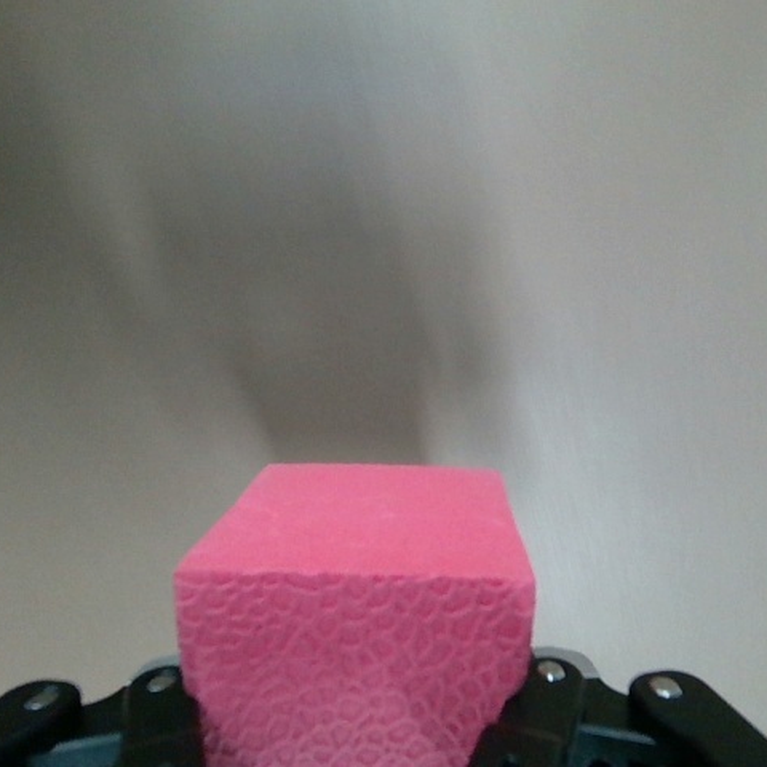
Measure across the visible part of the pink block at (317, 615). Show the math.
True span ≈ 5.9 cm
Edges: (178, 615), (532, 615)
Span in pixels = 532 − 178 = 354 px
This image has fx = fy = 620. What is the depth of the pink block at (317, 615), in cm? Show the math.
Depth = focal length × true span ÷ span in pixels = 620 × 5.9 ÷ 354 = 10.3 cm
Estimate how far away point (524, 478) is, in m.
0.248
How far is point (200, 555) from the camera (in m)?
0.106
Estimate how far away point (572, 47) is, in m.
0.231
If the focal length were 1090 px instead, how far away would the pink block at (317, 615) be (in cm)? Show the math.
Depth = focal length × true span ÷ span in pixels = 1090 × 5.9 ÷ 354 = 18.2 cm
